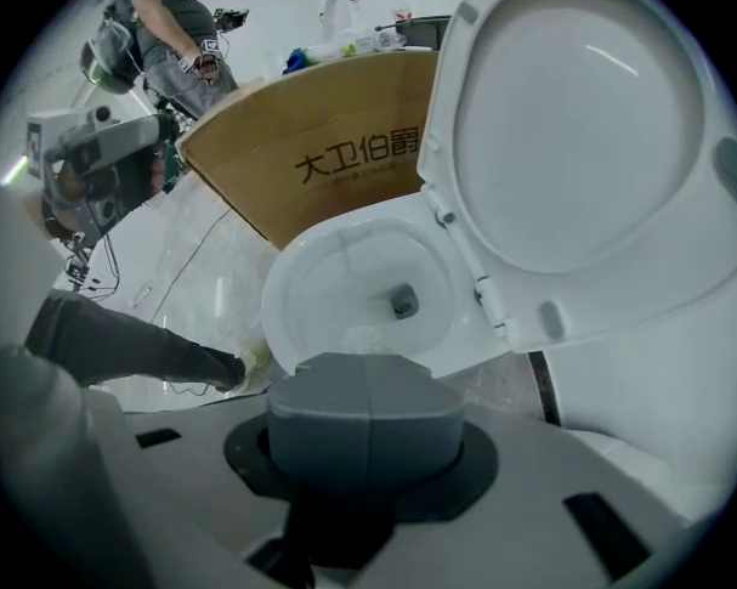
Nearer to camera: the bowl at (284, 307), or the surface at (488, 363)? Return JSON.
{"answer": "bowl at (284, 307)"}
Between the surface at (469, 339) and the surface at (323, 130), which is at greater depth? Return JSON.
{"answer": "surface at (323, 130)"}
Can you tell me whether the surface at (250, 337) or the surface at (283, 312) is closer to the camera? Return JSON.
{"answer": "surface at (283, 312)"}
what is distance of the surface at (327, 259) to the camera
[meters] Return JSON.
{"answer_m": 0.426}
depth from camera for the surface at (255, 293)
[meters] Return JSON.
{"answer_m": 0.828}
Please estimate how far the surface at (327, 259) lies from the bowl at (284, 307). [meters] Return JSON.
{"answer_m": 0.150}
